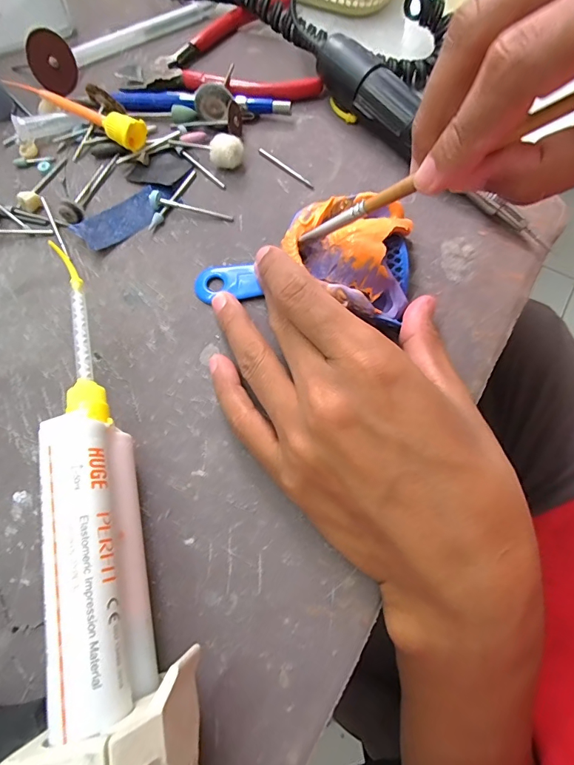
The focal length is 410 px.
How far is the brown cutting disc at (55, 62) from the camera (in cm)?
25.3
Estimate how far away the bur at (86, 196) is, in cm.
23.3
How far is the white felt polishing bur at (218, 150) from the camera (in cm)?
24.0
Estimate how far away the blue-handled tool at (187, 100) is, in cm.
25.5
